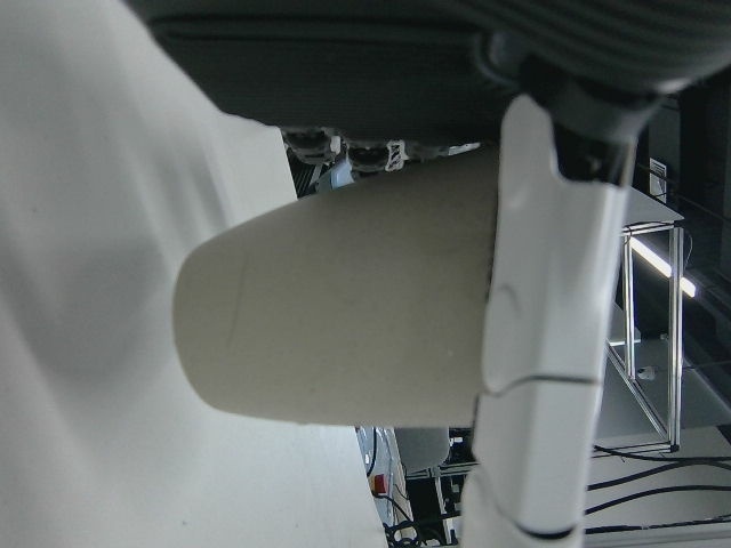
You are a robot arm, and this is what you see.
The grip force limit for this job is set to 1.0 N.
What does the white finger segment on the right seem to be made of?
It seems to be made of smooth, hard plastic.

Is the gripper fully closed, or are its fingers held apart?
The fingers are held apart, so it isn't fully closed.

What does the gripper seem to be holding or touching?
It seems to be holding a pale, cup-like object with a rounded, tapered shape.

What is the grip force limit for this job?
1.0 N

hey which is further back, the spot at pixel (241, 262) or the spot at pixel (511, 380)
spot at pixel (241, 262)

